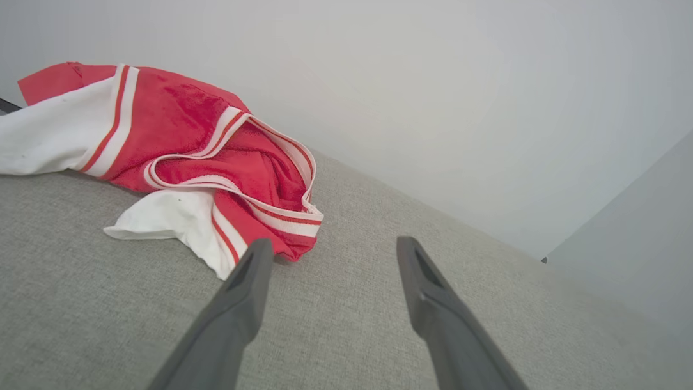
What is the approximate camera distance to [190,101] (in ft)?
0.78

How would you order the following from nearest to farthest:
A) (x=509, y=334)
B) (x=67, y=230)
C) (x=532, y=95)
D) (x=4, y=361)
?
(x=4, y=361), (x=67, y=230), (x=509, y=334), (x=532, y=95)

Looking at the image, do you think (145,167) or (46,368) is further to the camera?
(145,167)

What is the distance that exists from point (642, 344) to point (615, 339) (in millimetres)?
59

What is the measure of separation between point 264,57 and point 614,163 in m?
0.74

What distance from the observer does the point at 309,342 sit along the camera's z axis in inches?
8.20

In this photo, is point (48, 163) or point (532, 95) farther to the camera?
point (532, 95)

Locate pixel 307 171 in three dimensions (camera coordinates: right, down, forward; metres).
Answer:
(-0.036, -0.022, 0.292)

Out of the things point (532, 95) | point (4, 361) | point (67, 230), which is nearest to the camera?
point (4, 361)

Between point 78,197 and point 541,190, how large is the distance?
2.570 feet

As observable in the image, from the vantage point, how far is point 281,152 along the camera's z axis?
286 millimetres

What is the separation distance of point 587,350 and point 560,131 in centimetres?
44.8

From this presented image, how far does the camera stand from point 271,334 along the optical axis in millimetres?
202

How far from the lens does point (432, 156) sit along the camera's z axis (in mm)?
662

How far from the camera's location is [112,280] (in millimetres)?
189

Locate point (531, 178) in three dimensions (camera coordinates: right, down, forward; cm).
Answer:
(39.9, -3.6, 67.6)

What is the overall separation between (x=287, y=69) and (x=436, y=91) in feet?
0.93

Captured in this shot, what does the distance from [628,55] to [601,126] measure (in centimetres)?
13.0

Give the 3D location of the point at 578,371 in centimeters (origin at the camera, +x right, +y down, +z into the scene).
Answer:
(21.8, 16.6, 28.9)

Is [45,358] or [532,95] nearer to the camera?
[45,358]

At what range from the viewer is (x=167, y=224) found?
0.21m

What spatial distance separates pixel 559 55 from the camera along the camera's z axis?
544 mm

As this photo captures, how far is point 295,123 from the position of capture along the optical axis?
64.1 cm
